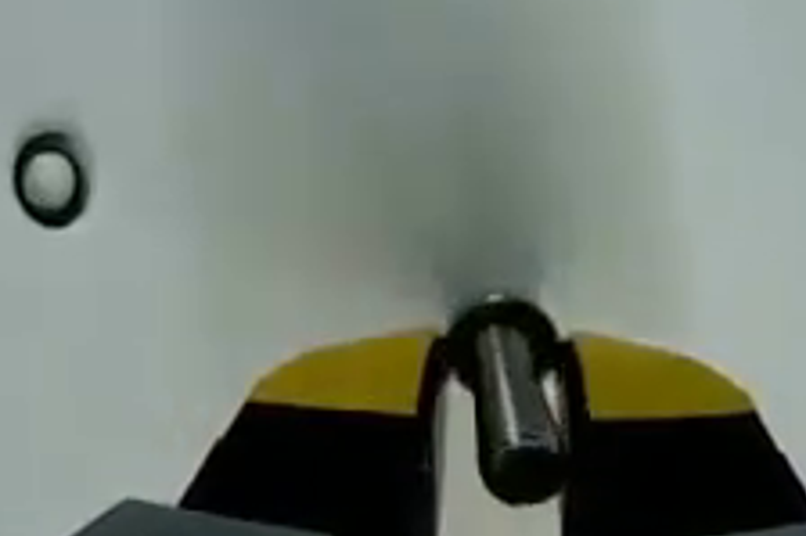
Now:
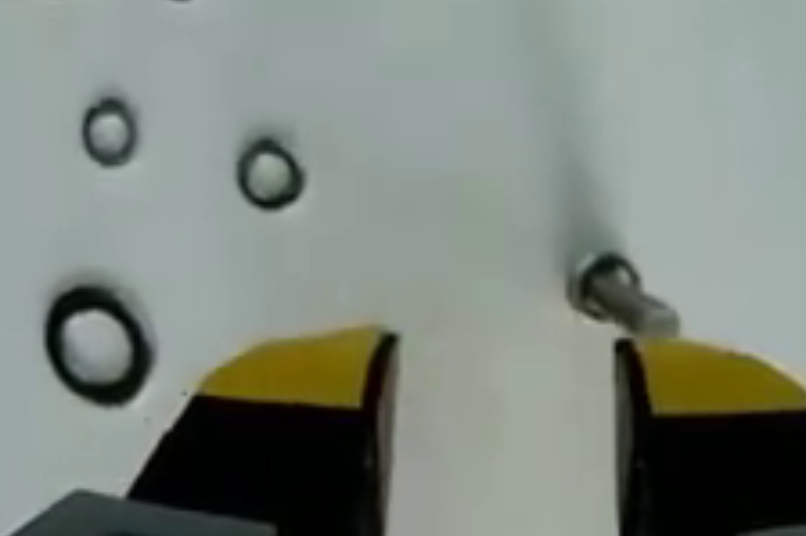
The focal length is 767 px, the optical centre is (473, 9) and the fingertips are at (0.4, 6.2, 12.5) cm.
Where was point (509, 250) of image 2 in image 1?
[363, 253]
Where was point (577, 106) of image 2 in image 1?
[447, 53]
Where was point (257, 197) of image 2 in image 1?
[36, 209]
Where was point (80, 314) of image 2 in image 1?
out of view
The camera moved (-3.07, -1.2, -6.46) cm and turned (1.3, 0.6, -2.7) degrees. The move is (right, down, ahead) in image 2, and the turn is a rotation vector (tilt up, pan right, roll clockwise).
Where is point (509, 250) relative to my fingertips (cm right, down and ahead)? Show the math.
Match in image 1: (363, 253)
Lens distortion: small
Without the rotation = (363, 253) rotated by (-1.3, -0.6, 2.7) degrees = (342, 267)
Shift in x = 342 - 509 = -167 px
Pixels from centre = 342 - 473 = -131 px
Depth = (focal length · move right - pixels from centre · move ahead) / shift = (767 · (-3.07) - (-131) · (-6.46)) / (-167) = (-2354.69 - 846.26) / (-167) = -3200.95 / (-167) = 19.2 cm
Right of the camera ≈ 0.9 cm
Down from the camera ≈ 6.3 cm
Offset = (right, down, depth) - fingertips = (0.9, 6.3, 19.2) - (0.4, 6.2, 12.5) = (0.5, 0.1, 6.7) cm
Between the fingers? no
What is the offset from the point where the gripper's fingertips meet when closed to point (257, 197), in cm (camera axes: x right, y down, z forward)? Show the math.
Match in image 1: (36, 209)
Lens distortion: too large to triangulate
Depth ≈ 19.1 cm
Right of the camera ≈ -5.7 cm
Down from the camera ≈ 4.9 cm
Offset = (right, down, depth) - fingertips = (-5.7, 4.9, 19.1) - (0.4, 6.2, 12.5) = (-6.1, -1.3, 6.6) cm
Between the fingers? no
